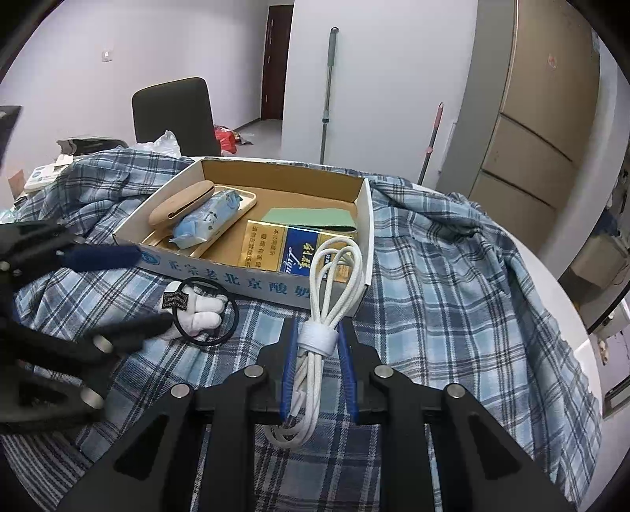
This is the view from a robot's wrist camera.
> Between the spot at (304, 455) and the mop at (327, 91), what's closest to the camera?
The spot at (304, 455) is the nearer one.
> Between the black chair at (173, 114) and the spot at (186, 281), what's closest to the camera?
The spot at (186, 281) is the nearer one.
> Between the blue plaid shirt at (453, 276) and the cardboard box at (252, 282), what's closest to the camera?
The cardboard box is the nearer one.
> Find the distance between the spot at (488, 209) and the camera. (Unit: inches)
About 31.7 in from the camera.
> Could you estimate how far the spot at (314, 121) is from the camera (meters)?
Close to 1.179 m.
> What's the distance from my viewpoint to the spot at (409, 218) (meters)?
Estimated at 0.295 m.
